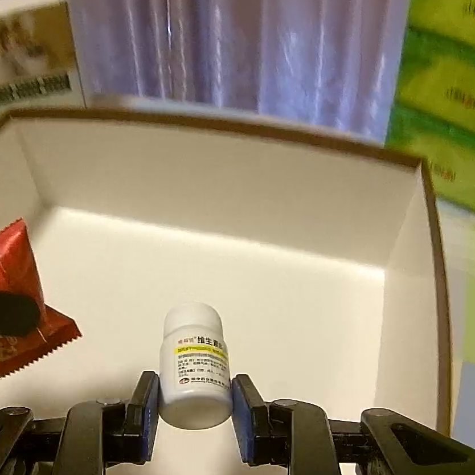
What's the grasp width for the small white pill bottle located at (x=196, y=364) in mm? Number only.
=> 22
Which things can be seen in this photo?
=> A white bottle with a printed label, a red packet, an open box with a white interior, black gripper fingers, green packages and a shiny pale purple curtain-like backdrop are in view.
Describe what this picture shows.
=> A black two-fingered gripper is positioned around a small white labelled bottle in an open white-lined box, with a red packet to the left and green packages in the background.
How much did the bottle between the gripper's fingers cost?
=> The photo doesn't show what the bottle cost, so I can't tell.
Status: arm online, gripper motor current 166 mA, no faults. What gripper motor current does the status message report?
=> The reported gripper motor current is 166 mA.
